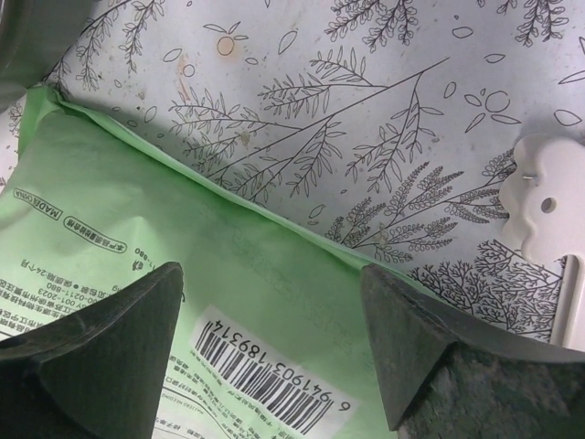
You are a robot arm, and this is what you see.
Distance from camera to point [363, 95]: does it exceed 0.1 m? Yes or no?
yes
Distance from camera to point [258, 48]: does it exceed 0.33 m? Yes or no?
no
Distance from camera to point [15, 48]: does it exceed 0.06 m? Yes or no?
yes
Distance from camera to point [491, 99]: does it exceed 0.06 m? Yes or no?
yes
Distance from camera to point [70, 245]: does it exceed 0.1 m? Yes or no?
yes
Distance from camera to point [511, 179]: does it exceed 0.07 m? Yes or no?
yes
